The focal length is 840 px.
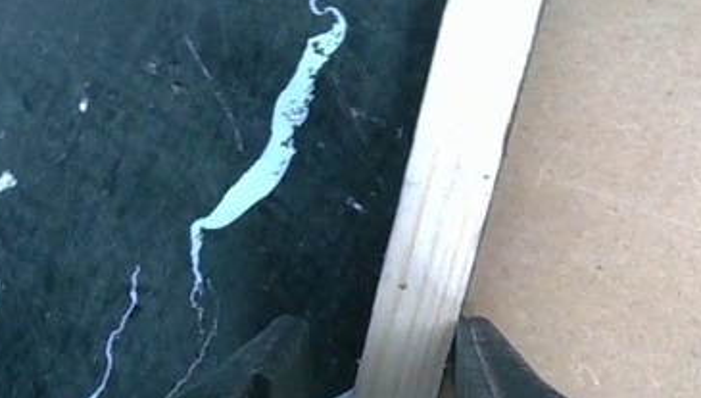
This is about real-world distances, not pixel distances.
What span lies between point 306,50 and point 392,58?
1.6 centimetres

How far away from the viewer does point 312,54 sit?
6.19 inches

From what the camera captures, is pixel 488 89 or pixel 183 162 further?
pixel 183 162

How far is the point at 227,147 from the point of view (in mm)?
162

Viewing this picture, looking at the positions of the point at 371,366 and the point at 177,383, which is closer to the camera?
the point at 371,366

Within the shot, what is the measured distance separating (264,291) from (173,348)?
0.074ft

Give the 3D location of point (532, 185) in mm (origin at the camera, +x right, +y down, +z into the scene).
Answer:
(33, -2, 147)

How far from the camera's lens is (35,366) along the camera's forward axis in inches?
6.88

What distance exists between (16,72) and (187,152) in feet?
0.118

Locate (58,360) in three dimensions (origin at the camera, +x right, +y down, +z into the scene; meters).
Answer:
(-0.059, 0.033, 0.174)

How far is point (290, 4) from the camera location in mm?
156

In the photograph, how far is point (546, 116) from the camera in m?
0.146

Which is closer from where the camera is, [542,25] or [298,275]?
[542,25]

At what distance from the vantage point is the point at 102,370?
17.3 centimetres

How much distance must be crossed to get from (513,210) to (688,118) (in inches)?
1.36

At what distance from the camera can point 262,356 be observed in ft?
0.394

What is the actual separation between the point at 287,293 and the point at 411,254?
36 millimetres

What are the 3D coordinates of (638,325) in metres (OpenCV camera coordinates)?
(0.053, 0.023, 0.148)

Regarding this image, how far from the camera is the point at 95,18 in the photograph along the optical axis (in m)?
0.162

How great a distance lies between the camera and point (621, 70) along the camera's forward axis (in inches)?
5.63
